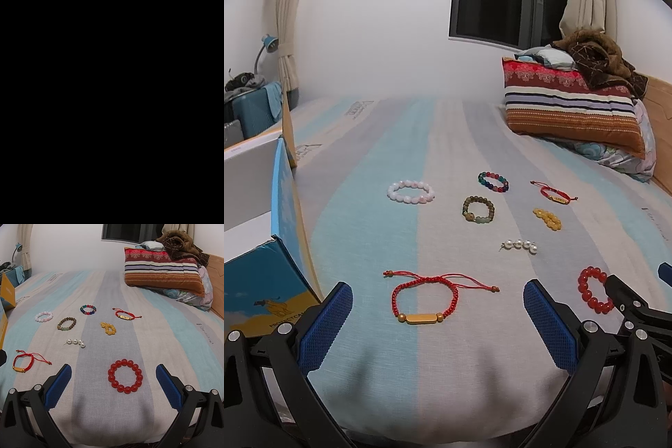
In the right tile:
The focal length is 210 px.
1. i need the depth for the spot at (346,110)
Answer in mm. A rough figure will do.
850
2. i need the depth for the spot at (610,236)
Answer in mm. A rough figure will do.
324
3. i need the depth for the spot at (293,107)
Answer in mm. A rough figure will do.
975
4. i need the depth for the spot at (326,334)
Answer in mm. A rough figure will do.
72
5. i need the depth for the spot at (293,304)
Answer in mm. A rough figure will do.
138
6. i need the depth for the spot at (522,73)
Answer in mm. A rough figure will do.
733
